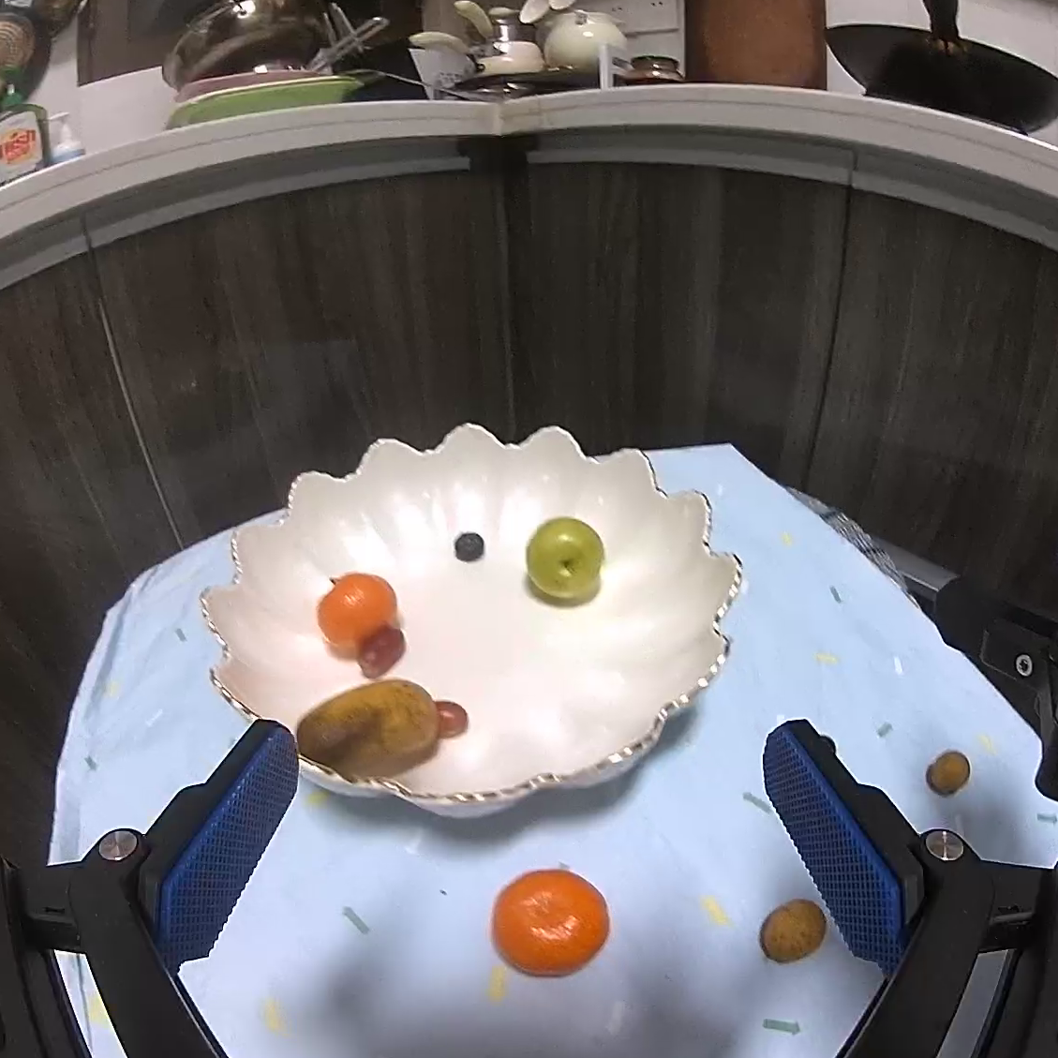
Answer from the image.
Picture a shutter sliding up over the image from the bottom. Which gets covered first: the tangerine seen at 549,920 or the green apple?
the tangerine
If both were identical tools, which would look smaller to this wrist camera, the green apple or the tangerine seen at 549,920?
the green apple
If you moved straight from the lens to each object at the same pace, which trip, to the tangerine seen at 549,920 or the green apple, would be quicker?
the tangerine
